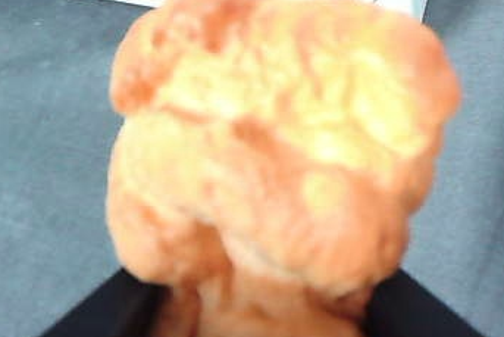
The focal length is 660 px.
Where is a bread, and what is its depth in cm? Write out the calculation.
Location: (278, 144)
Opposite edges: (107, 216), (407, 224)
Size in pixels = sqrt((407 - 107)^2 + (224 - 216)^2) = 300 px
Actual size ≈ 4.1 cm
Distance = focal length * actual size / size in pixels = 660 * 4.1 / 300 = 9.0 cm
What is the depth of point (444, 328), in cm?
8.6
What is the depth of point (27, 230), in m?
0.38
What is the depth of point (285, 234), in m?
0.08
